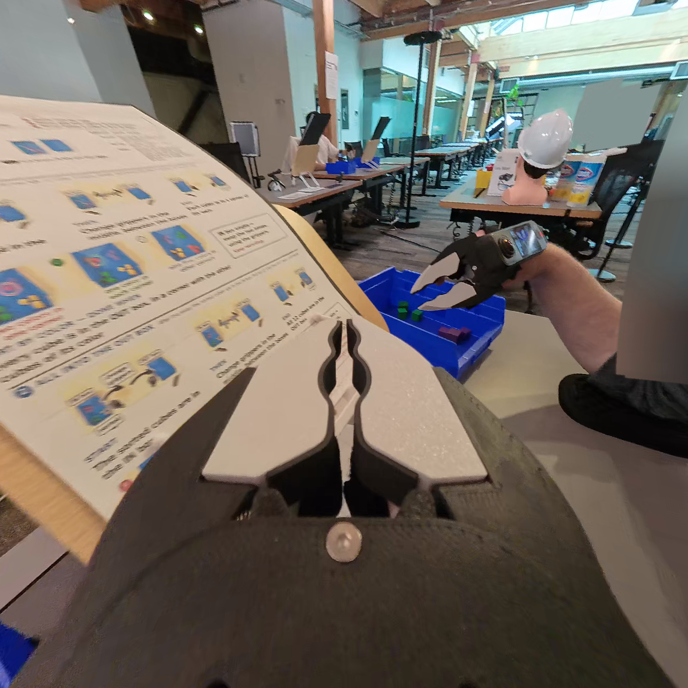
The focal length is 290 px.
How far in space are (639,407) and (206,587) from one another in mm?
608

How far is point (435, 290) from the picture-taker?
68.9cm

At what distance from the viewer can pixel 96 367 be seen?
183 mm

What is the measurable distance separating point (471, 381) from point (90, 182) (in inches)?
22.91

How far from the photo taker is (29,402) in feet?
0.523

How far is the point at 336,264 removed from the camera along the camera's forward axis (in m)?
0.374

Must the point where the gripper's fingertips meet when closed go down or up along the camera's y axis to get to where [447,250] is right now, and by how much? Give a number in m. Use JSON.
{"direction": "up", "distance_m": 0.126}

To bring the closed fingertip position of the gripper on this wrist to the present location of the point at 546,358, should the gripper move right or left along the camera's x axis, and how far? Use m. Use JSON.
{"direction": "right", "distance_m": 0.414}

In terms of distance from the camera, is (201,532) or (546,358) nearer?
(201,532)

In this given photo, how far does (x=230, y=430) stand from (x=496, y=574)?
61 millimetres

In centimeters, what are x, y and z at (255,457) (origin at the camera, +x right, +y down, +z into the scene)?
(-2.0, 2.6, 6.7)

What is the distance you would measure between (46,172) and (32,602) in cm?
42.1

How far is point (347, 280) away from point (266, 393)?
1.012ft

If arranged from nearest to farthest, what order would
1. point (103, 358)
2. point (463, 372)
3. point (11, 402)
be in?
point (11, 402)
point (103, 358)
point (463, 372)

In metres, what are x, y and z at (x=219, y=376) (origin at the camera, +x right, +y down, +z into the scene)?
(-0.098, 0.025, 0.228)

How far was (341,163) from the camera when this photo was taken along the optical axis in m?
3.069

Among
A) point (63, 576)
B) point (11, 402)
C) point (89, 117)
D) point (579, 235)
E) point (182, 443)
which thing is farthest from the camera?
point (579, 235)

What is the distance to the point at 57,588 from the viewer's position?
1.019 feet

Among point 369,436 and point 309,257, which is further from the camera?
point 309,257

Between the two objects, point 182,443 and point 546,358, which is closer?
point 182,443

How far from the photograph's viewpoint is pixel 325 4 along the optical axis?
129.76 inches

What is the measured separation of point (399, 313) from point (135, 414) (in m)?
0.611

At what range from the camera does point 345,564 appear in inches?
1.83

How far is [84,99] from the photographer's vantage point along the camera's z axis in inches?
126.35

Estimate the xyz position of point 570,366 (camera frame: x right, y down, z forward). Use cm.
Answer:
(44.6, 4.5, 56.8)

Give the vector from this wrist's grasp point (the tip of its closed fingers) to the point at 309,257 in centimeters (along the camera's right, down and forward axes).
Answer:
(-4.2, -9.3, 20.3)

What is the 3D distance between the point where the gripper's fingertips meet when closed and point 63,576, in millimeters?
447
